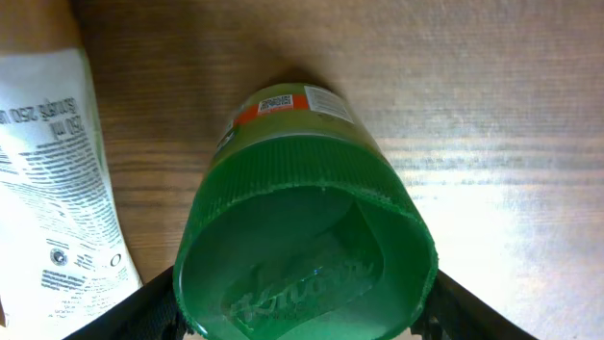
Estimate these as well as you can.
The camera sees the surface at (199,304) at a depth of 2.9 inches.
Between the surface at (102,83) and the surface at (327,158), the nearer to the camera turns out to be the surface at (327,158).
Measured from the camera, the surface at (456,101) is 5.7 inches away.
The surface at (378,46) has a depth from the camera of 5.2 inches.
